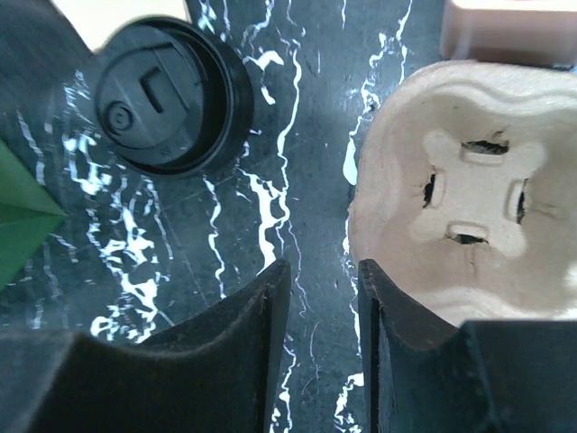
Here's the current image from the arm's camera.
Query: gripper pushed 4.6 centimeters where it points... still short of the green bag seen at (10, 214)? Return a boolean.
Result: true
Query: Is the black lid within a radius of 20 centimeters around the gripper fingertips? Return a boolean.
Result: true
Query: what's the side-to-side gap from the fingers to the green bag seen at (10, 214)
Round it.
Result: Relative to the jaws, the side-to-side position of the green bag seen at (10, 214) is 20 centimeters left.
